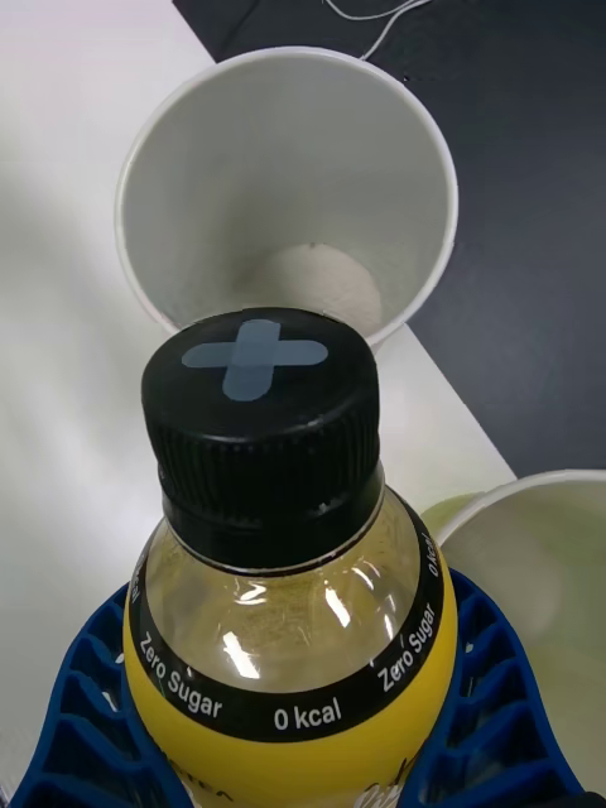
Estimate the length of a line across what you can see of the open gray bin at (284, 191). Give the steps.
Real size ≈ 20.6 cm
Edge pixels: (119, 181), (457, 206)
Apparent size = sqrt((457 - 119)^2 + (206 - 181)^2) = 339 px
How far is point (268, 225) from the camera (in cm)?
47.5
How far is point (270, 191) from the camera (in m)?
0.431
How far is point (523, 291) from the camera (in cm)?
120.7
